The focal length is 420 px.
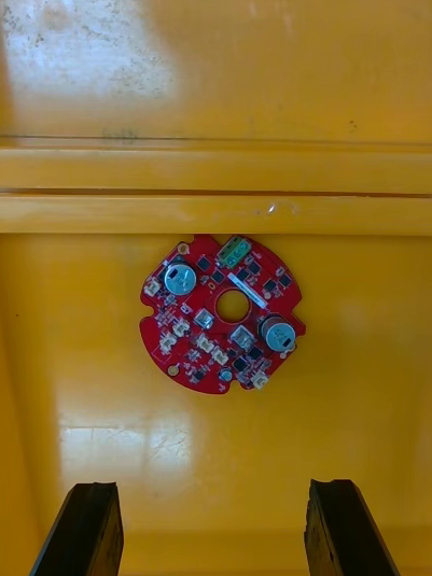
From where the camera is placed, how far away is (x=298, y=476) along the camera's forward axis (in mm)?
285

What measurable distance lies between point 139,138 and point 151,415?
0.540 feet

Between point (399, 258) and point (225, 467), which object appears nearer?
point (399, 258)

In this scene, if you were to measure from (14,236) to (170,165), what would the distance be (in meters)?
0.116

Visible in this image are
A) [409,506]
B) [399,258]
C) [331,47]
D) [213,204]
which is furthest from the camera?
[409,506]

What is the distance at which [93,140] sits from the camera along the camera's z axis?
215 mm

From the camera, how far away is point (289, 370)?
10.22 inches

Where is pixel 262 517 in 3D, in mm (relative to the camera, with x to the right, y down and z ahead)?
(33, 163, 295)

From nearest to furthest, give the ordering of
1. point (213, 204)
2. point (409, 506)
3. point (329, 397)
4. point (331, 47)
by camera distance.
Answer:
1. point (213, 204)
2. point (331, 47)
3. point (329, 397)
4. point (409, 506)

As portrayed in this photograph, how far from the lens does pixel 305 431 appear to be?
10.78 inches

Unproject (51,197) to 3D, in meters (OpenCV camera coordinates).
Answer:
(-0.064, -0.035, 0.164)

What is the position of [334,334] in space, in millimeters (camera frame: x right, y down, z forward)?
(71, 28, 253)

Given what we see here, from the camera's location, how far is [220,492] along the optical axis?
287mm

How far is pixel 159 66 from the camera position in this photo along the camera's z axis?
0.675 ft

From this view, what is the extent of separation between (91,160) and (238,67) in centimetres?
9.6

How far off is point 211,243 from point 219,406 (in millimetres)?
106

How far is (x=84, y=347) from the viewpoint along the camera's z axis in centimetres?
25.1

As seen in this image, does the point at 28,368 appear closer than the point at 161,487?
Yes

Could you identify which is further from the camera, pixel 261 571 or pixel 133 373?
pixel 261 571

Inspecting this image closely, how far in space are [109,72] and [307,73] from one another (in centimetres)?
9.7

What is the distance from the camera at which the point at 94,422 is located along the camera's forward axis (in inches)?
10.52

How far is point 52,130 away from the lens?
213mm

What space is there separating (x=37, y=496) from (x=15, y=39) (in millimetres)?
275
